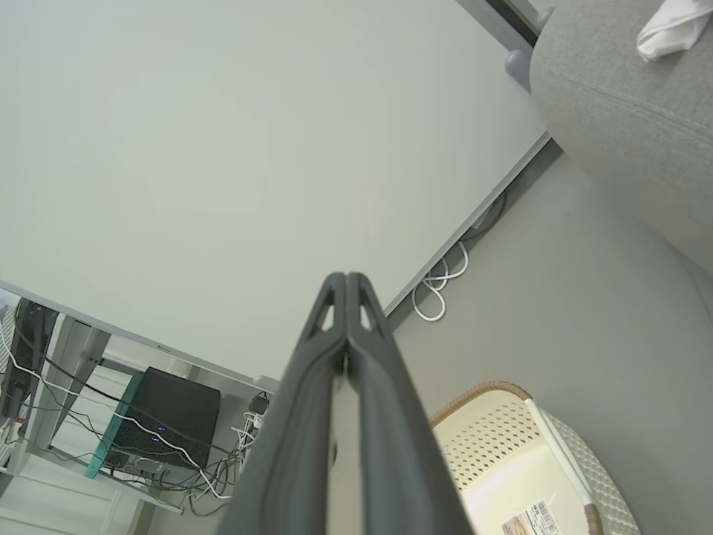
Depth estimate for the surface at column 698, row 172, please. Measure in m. 0.206 metres.
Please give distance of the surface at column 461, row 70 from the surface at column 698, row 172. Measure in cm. 51.8 centimetres.
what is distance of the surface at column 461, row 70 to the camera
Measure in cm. 63.2 centimetres.
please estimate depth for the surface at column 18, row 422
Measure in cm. 120.2 centimetres.
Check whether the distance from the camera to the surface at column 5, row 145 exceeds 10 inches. Yes.
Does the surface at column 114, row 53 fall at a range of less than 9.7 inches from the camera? No.
